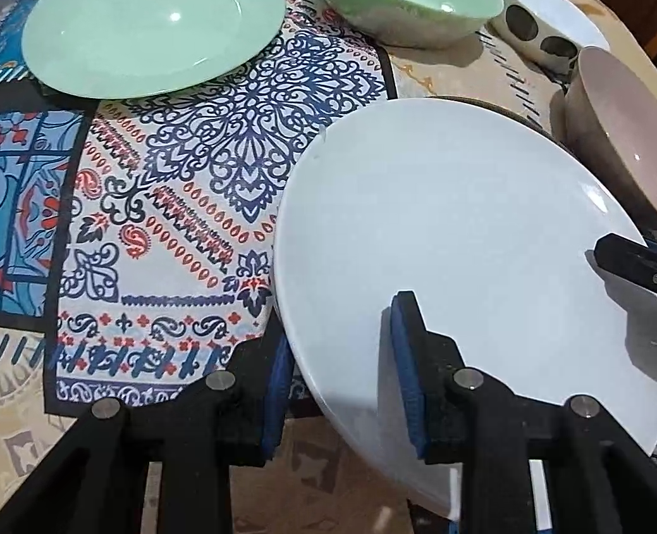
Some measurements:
### What distance is point 389,32 from the camera at?
0.205 metres

### Is point 316,510 in excess of 0.076 metres from the lens?
yes

### Distance of point 158,12 from the lens?
0.204 metres

### Say the depth of point 293,264.
0.114 metres

### 0.06 metres — is point 263,496 closer than that to the camera?
no

### Depth to point 51,414, please.
0.120 metres

### For this image, determine the depth of point 588,226.
0.172 metres

### Quick check: how far is point 263,496 from point 588,226?
0.198 metres

